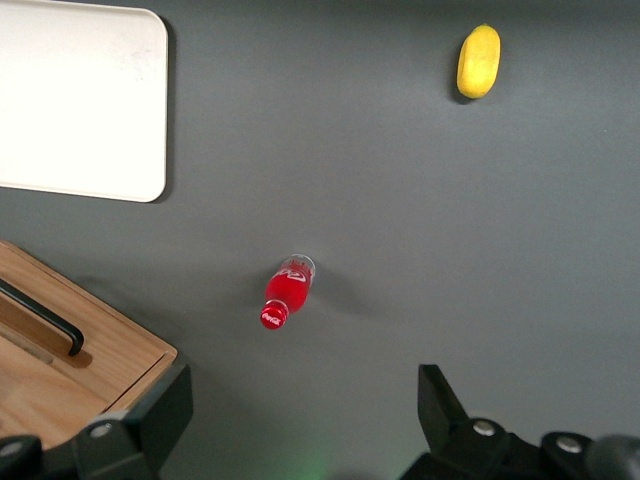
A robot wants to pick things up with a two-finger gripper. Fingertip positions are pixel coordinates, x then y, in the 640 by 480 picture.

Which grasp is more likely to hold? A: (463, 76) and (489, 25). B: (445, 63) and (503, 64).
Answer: B

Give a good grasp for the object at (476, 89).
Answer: [[448, 62], [500, 65]]

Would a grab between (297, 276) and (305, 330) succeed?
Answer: No

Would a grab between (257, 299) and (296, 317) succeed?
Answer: Yes

